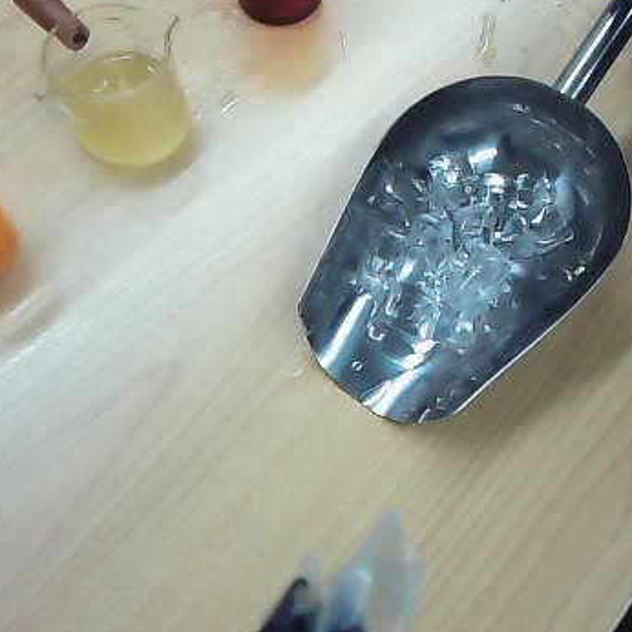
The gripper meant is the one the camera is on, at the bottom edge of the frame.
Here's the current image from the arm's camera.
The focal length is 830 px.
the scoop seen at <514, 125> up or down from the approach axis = down
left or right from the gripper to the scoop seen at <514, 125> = right
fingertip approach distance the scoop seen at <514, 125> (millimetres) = 315
